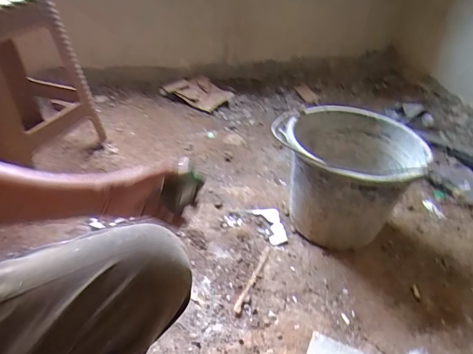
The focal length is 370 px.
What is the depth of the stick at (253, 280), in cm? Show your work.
Edges: (269, 246), (234, 314)
Actual size ≈ 17.3 cm
Size in pixels = sqrt((269 - 234)^2 + (314 - 246)^2) = 76 px
Depth = focal length * actual size / size in pixels = 370 * 17.3 / 76 = 84.2 cm
